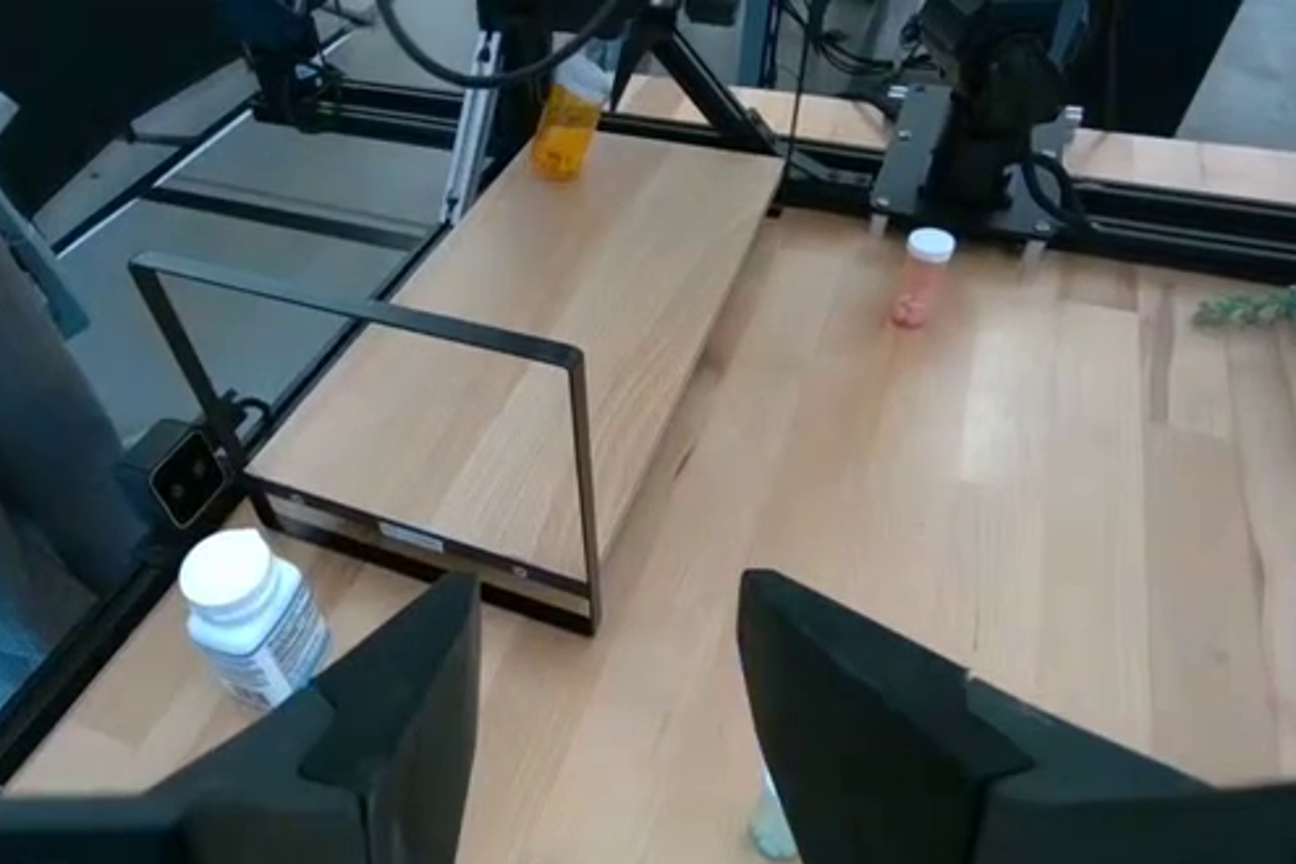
1. In an unmirrored copy of the camera image, which side of the orange white-capped bottle near 928,239 would the white round bottle cap near 229,561 appear on: right or left?
left
2. When the orange white-capped bottle near 928,239 and the white round bottle cap near 229,561 are slid together sideways, which edge of the orange white-capped bottle near 928,239 makes contact, left or right?
left
3. In pixel coordinates with the origin at the top-left and y increasing downward, which has the larger y value: the white round bottle cap near 229,561 or the orange white-capped bottle near 928,239?
the white round bottle cap
